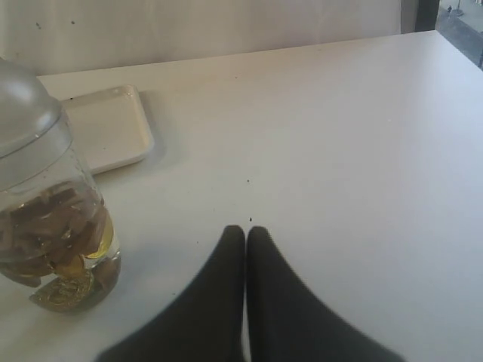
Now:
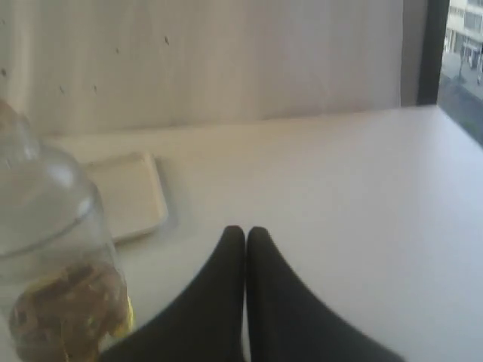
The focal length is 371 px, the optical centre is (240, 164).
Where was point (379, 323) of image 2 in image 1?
[364, 230]
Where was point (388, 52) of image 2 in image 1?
out of view
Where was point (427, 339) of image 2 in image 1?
[412, 244]
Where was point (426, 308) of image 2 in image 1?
[412, 214]
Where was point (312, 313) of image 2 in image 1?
on the gripper
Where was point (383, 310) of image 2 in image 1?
[369, 218]
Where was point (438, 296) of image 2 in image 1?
[424, 203]
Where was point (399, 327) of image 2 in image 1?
[385, 234]
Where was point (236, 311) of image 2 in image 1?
on the gripper
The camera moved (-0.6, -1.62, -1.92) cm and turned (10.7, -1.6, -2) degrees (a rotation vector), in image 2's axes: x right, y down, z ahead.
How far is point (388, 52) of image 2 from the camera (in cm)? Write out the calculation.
Same point in image 1: out of view, so can't triangulate
Depth by eye ≈ 65.7 cm
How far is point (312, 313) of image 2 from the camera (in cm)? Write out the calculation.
Same point in image 1: it moves with the camera, so can't triangulate
Depth by eye ≈ 7.1 cm
